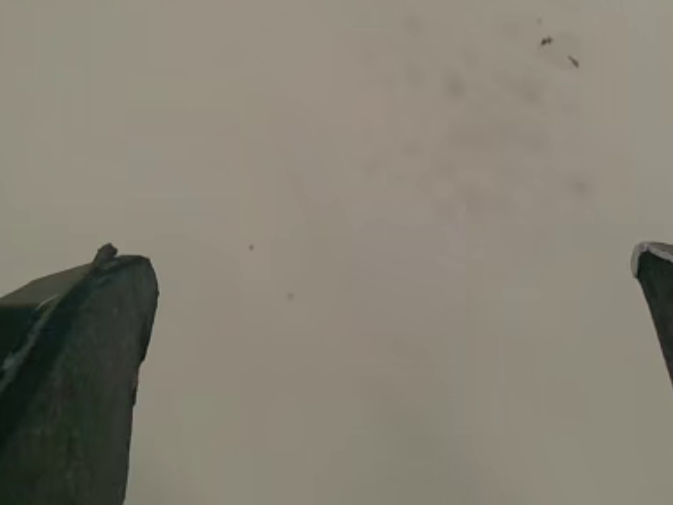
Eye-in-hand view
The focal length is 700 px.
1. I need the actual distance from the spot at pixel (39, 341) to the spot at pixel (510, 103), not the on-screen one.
18.0 centimetres
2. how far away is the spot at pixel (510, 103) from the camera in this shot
21.8 centimetres
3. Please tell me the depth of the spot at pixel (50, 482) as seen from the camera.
6.6 centimetres
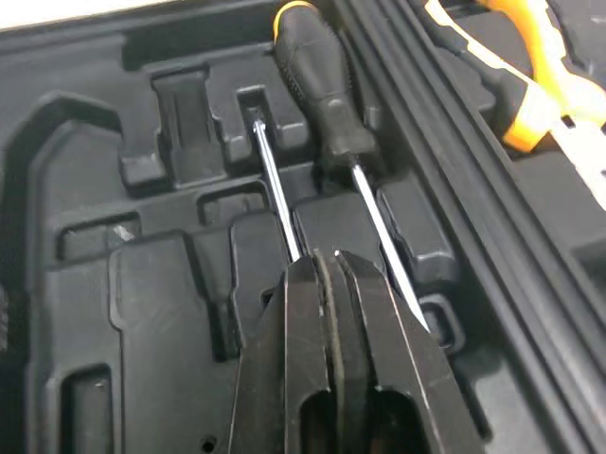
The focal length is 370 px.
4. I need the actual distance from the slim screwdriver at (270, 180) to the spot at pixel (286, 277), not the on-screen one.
5.2 centimetres
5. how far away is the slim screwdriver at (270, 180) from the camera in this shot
12.6 centimetres
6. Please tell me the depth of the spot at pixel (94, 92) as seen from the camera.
14.2 centimetres
